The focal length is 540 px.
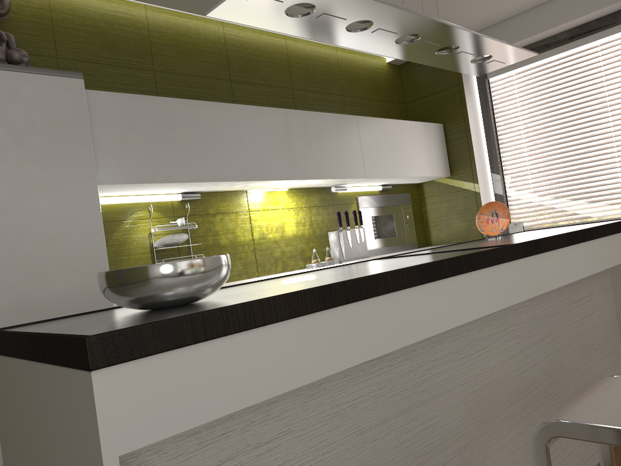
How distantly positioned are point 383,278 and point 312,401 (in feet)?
1.24

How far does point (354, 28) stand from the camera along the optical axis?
3689 mm

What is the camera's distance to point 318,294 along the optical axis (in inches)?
46.3

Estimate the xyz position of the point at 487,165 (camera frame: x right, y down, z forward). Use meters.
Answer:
(1.43, -0.54, 4.34)

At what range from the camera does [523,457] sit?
2108mm

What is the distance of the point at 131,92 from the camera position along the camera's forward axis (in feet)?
9.54

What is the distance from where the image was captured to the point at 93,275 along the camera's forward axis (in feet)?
7.19

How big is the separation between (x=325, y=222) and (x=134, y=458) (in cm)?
282

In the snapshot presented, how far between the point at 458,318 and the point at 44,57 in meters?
2.31

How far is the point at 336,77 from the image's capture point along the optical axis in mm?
4063

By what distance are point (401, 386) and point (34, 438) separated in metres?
1.01

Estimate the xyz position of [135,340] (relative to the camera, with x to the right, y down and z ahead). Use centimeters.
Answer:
(-29, 18, 88)

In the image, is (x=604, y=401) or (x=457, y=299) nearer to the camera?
(x=604, y=401)

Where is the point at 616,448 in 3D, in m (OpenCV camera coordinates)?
(1.54, 1.08, 2.71)

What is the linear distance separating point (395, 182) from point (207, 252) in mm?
1784

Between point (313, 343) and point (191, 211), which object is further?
point (191, 211)

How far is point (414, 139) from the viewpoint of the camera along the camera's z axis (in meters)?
4.08

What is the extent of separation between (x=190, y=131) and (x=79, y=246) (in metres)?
0.87

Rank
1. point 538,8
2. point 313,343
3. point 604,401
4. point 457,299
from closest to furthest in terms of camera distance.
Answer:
1. point 313,343
2. point 604,401
3. point 457,299
4. point 538,8

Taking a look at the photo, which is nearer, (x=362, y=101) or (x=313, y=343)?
(x=313, y=343)

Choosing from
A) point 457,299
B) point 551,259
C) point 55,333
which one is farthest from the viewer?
point 551,259

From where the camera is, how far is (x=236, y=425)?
124cm

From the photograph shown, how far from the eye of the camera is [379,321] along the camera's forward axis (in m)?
1.31
